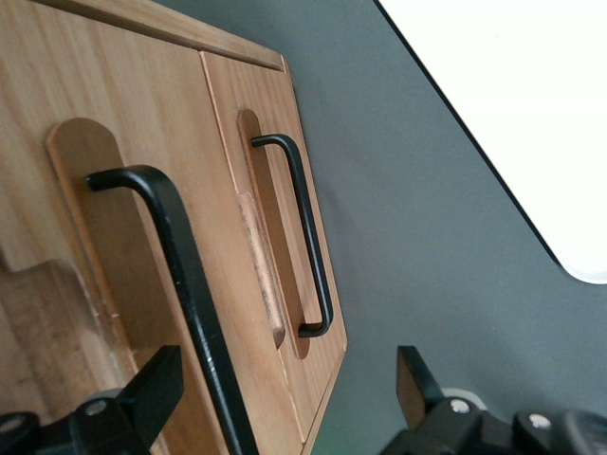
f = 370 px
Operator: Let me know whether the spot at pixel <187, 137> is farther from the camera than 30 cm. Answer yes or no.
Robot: No
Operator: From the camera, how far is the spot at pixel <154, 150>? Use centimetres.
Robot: Approx. 18.0 cm
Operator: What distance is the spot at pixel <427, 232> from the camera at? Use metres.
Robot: Approx. 0.392 m
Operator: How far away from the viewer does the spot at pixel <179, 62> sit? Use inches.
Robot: Approx. 8.3 in
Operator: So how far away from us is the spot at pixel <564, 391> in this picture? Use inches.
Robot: Approx. 15.5 in
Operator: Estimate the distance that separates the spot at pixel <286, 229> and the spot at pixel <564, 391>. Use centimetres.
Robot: Approx. 35.3 cm
